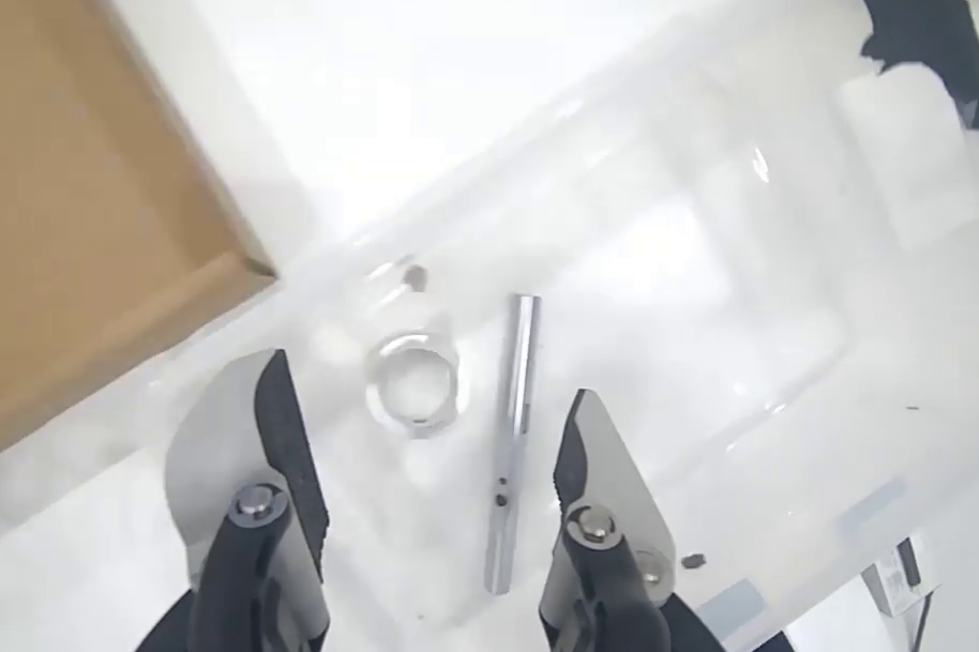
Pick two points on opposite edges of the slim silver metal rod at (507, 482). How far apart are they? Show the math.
Real span ≈ 15.6 cm
Opposite edges: (496, 594), (526, 294)
Span in the image = √((526 - 496)² + (594 - 294)²) = 301 px
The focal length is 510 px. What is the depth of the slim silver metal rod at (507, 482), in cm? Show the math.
Depth = focal length × real span / span in the image = 510 × 15.6 / 301 = 26.4 cm
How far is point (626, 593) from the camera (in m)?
0.080
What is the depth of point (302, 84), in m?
0.224
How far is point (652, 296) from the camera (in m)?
0.257
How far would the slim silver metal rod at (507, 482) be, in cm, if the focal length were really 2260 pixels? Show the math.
Depth = focal length × real span / span in the image = 2260 × 15.6 / 301 = 117.1 cm
